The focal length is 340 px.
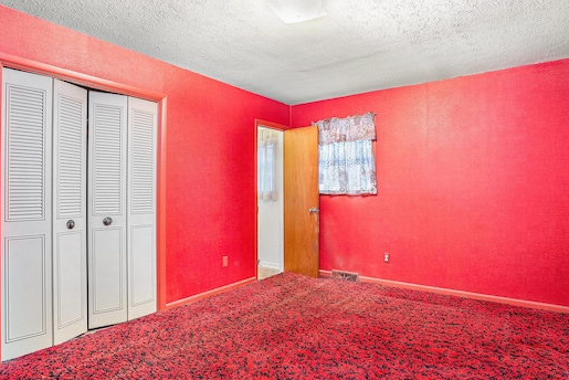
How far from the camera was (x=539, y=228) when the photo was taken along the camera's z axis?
3.25 meters

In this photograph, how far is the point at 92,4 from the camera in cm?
228

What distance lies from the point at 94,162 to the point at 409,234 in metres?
3.40

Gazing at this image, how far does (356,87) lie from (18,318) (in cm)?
388

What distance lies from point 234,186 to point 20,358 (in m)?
2.45

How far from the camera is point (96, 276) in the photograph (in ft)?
9.74

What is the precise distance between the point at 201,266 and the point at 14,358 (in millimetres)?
1652

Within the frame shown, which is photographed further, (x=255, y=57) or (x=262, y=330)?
(x=255, y=57)

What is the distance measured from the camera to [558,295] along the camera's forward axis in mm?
3167

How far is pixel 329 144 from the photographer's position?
182 inches

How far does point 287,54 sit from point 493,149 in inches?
93.0

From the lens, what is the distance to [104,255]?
3.02 m

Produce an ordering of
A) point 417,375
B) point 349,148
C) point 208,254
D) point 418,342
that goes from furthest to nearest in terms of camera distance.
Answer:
point 349,148, point 208,254, point 418,342, point 417,375

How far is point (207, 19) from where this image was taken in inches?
96.4

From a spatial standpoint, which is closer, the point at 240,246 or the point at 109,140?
the point at 109,140

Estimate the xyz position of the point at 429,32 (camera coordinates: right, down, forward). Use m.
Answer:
(1.15, -1.25, 2.61)

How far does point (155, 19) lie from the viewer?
2.46m

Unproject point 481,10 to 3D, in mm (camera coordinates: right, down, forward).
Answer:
(1363, -1243, 2271)

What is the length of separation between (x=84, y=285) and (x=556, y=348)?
144 inches

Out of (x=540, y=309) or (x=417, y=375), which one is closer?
(x=417, y=375)

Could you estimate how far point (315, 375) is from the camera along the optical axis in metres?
2.03

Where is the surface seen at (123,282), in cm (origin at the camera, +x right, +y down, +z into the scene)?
(-145, 83, 311)

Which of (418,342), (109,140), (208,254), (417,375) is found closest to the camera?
(417,375)
